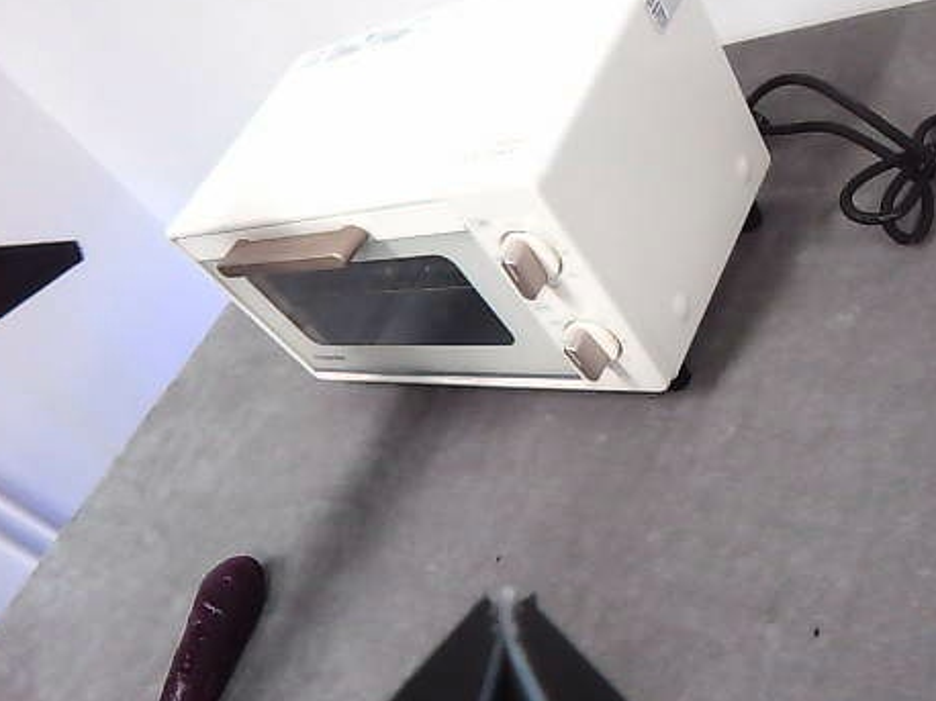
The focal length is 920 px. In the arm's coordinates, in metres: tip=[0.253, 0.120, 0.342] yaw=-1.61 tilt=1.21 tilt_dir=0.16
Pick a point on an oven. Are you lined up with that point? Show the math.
Oven: at (497, 199)
Where the gripper would land if it went straight down: below the image
Error right in the image ≈ -0.066 m
Error up in the image ≈ 0.336 m
Image right, in the arm's axes = (cos(yaw), sin(yaw)) = (cos(-1.61), sin(-1.61)) = (-0.039, -0.999)
Image up, in the arm's axes = (-sin(yaw), cos(yaw)) = (0.999, -0.039)
Move = error right × image right + error up × image up = -0.066 × (-0.039, -0.999) + 0.336 × (0.999, -0.039) = (0.338, 0.053) m
Target = tip + move = (0.253, 0.120) + (0.338, 0.053) = (0.591, 0.173) m
Distance to move = √(0.338² + 0.053²) = 0.342 m
Lined up (within 0.02 m)? 0.342 ≥ 0.02, so no
